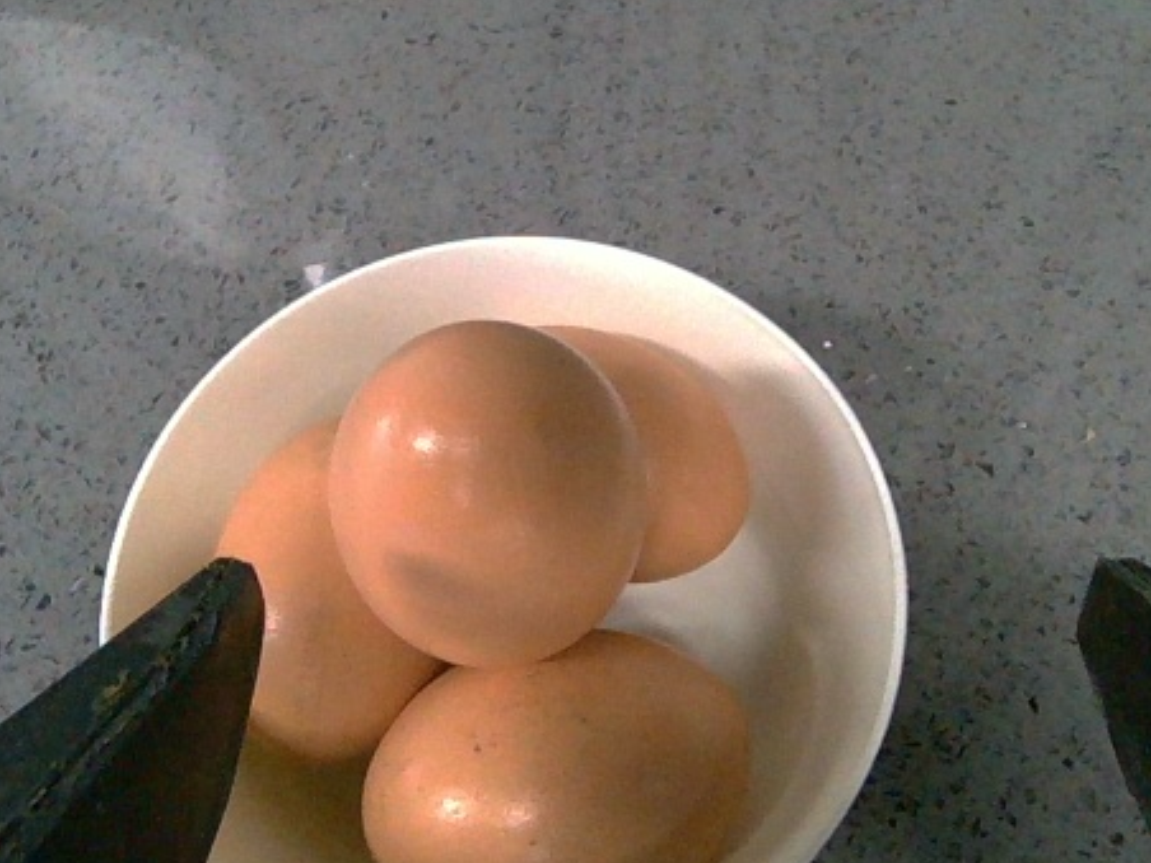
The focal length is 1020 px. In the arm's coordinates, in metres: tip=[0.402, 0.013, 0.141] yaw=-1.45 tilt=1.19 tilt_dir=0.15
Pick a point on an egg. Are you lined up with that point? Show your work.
Egg: pixel (490, 469)
Spot straight below the gripper: (645, 738)
Gap right in the image ~ -0.017 m
Gap up in the image ~ 0.018 m
Image right, in the arm's axes = (cos(yaw), sin(yaw)) = (cos(-1.45), sin(-1.45)) = (0.121, -0.993)
Image up, in the arm's axes = (-sin(yaw), cos(yaw)) = (0.993, 0.121)
Move = gap right * image right + gap up * image up = -0.017 * (0.121, -0.993) + 0.018 * (0.993, 0.121) = (0.016, 0.019) m
New position = tip + move = (0.402, 0.013) + (0.016, 0.019) = (0.418, 0.032) m
Distance to move = sqrt(0.016**2 + 0.019**2) = 0.025 m
Lined up (within 0.02 m)? 0.025 >= 0.02, so no
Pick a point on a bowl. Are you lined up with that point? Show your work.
Bowl: pixel (795, 614)
Spot straight below the gripper: (645, 738)
Gap right in the image ~ 0.026 m
Gap up in the image ~ 0.026 m
Image right, in the arm's axes = (cos(yaw), sin(yaw)) = (cos(-1.45), sin(-1.45)) = (0.121, -0.993)
Image up, in the arm's axes = (-sin(yaw), cos(yaw)) = (0.993, 0.121)
Move = gap right * image right + gap up * image up = 0.026 * (0.121, -0.993) + 0.026 * (0.993, 0.121) = (0.029, -0.023) m
New position = tip + move = (0.402, 0.013) + (0.029, -0.023) = (0.431, -0.010) m
Distance to move = sqrt(0.029**2 + (-0.023)**2) = 0.037 m
Lined up (within 0.02 m)? 0.037 >= 0.02, so no
